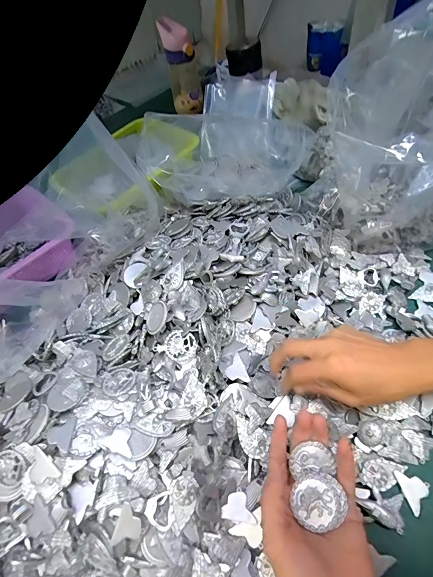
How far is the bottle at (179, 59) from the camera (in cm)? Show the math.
Endpoints: (170, 18), (192, 114)
Actual span ≈ 23.7 cm
Span in pixels = sqrt((192 - 170)^2 + (114 - 18)^2) = 98 px
Focal length ≈ 320 px
Distance from the camera = focal length * actual span / span in pixels = 320 * 23.7 / 98 = 77.4 cm
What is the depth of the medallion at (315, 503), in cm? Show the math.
Endpoints: (317, 473), (317, 533)
Actual span ≈ 4.8 cm
Span in pixels = 533 - 473 = 60 px
Distance from the camera = focal length * actual span / span in pixels = 320 * 4.8 / 60 = 25.6 cm
